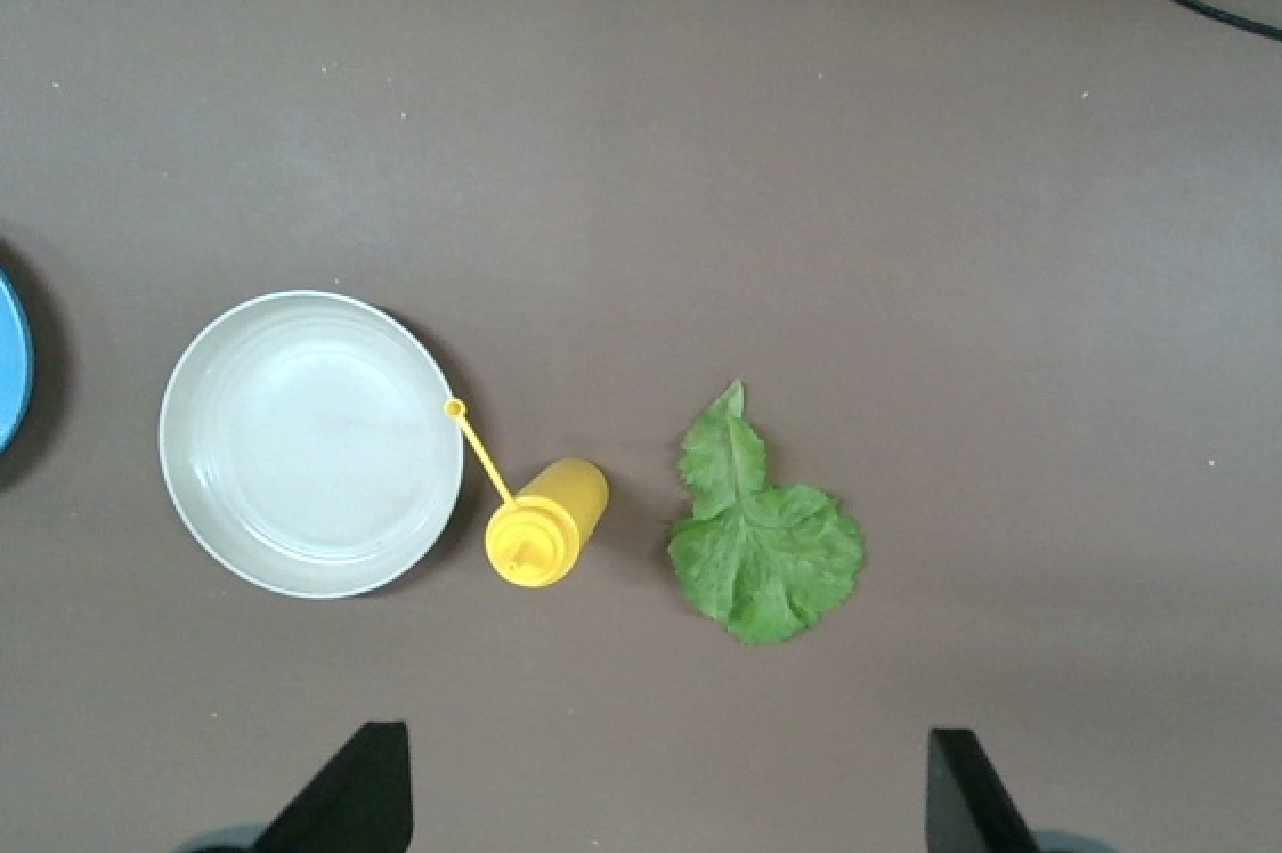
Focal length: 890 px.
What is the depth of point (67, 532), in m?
0.590
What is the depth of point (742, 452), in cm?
55.5
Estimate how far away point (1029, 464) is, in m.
0.566
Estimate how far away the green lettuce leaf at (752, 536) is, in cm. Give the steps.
Physical span: about 13.9 cm
Edges: (683, 453), (820, 617)
Span in the image = sqrt((820 - 683)^2 + (617 - 453)^2) = 214 px
Depth = focal length * physical span / span in the image = 890 * 13.9 / 214 = 57.8 cm
